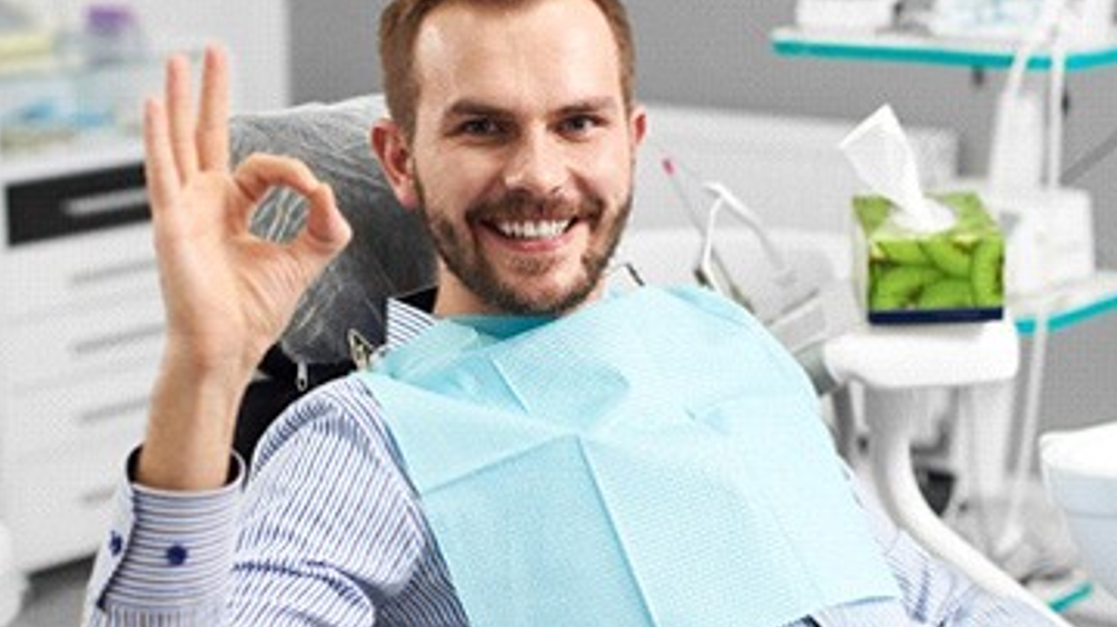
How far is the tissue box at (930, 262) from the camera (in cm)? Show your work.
Opposite edges: (857, 258), (1005, 258)
True size ≈ 14.6 cm
Size in the image = 1005 - 857 = 148 px
Focal length ≈ 2410 px
Distance = focal length × true size / size in the image = 2410 × 14.6 / 148 = 237.7 cm
